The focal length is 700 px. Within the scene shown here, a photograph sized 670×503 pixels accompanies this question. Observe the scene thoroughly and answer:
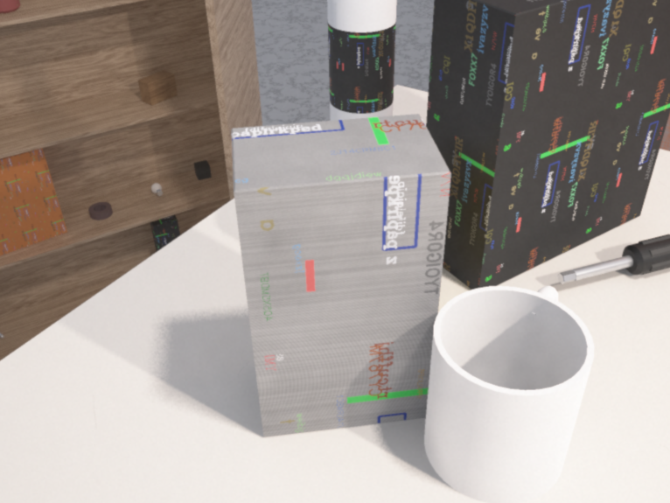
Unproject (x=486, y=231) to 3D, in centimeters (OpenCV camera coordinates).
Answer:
(10.0, -1.3, 46.2)

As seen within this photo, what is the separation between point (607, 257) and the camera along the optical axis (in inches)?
20.76

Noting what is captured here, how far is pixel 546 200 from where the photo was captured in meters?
0.483

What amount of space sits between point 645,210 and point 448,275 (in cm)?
19.0

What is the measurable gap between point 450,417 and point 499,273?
0.176 metres

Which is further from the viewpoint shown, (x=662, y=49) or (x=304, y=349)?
(x=662, y=49)

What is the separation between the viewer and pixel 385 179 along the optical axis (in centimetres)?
30.8

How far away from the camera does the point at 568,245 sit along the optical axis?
53.0cm

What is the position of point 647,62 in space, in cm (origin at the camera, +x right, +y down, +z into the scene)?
(20.8, -12.6, 46.8)

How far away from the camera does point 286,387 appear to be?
1.236 ft

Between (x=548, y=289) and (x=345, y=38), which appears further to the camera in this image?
(x=345, y=38)

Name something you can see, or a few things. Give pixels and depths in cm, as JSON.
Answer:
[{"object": "box", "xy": [341, 267], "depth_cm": 33.3}, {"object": "screwdriver", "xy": [634, 259], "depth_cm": 49.8}, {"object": "mug", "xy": [498, 422], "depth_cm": 32.6}]

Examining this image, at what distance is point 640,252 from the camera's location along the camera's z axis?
1.625 feet

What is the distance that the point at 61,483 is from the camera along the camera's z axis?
14.85 inches

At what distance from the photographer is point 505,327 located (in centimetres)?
38.6

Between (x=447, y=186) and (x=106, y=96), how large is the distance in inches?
61.86

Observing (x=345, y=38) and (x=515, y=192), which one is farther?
(x=345, y=38)

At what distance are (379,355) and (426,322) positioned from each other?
32 millimetres
